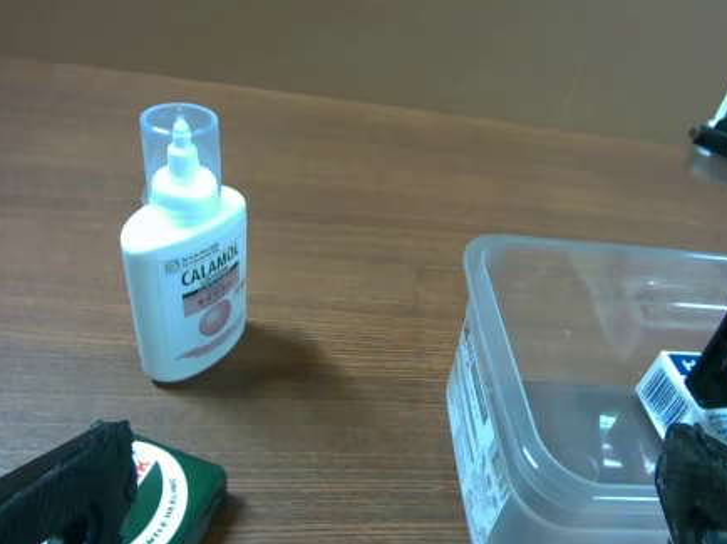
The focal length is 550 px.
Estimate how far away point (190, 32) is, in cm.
53.8
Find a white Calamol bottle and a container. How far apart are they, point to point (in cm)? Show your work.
White Calamol bottle: pixel (185, 233), depth ≈ 22.9 cm
Container: pixel (578, 308), depth ≈ 28.1 cm
Gap in the image plane ≈ 18.7 cm
Depth gap = 28.1 − 22.9 = 5.2 cm
Distance = √(gap in the image plane² + depth gap²) = √(18.7² + 5.2²) = 19.4 cm
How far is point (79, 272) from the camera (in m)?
0.33
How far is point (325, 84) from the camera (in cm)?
57.7
